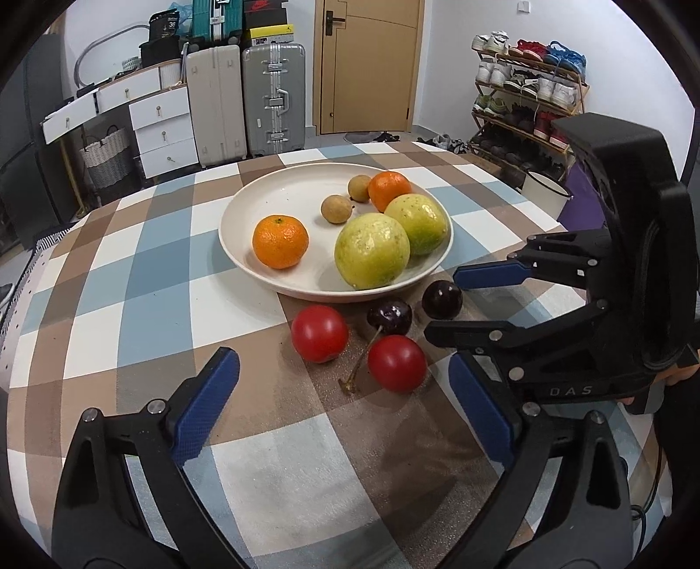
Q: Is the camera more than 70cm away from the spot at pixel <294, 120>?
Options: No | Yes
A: Yes
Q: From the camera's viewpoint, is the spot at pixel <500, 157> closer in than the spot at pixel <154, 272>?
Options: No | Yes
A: No
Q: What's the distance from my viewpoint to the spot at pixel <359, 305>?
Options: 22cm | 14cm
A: 22cm
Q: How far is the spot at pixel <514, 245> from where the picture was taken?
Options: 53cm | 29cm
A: 29cm
